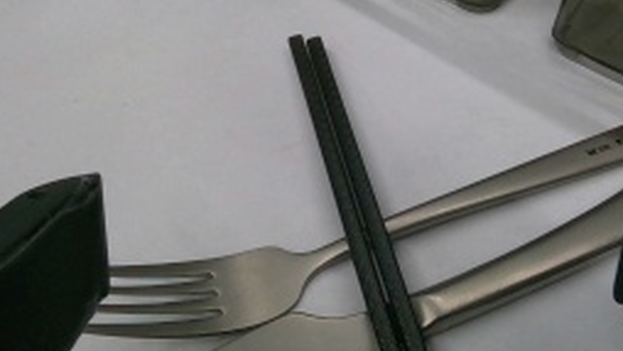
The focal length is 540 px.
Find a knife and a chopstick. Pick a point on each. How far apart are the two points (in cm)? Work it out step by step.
Knife: at (305, 349), depth ≈ 13.5 cm
Chopstick: at (391, 312), depth ≈ 13.4 cm
Gap across the image ≈ 2.4 cm
Depth gap = 13.5 − 13.4 = 0.1 cm
Straight-line distance = √(gap across the image² + depth gap²) = √(2.4² + 0.1²) = 2.4 cm
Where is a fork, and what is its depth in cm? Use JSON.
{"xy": [229, 293], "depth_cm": 14.8}
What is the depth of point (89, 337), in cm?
14.5
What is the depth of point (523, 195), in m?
0.159
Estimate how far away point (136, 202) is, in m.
0.176
